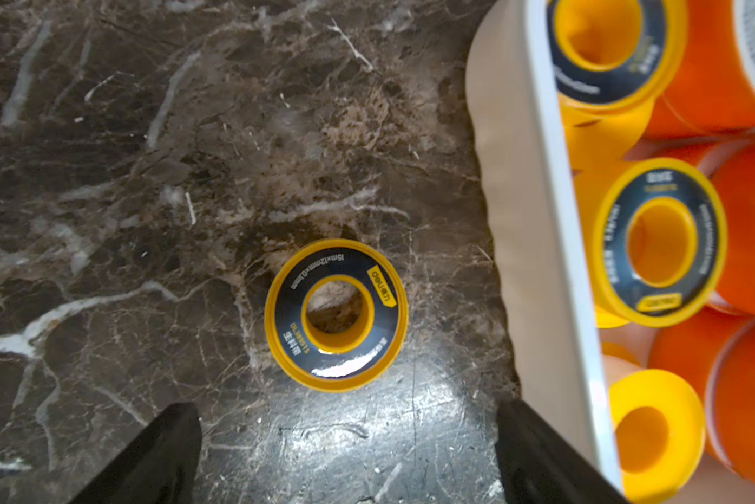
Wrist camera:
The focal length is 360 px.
- Which direction, right or left, would a robot push the sealing tape spool at column 333, row 363 to get it to the yellow spool at column 654, row 404?
[A] right
[B] left
- A
- Based on the photo, is the sealing tape spool at column 333, row 363 too wide to grip with fingers that open to 0.03 meters?
[A] Yes
[B] No
- A
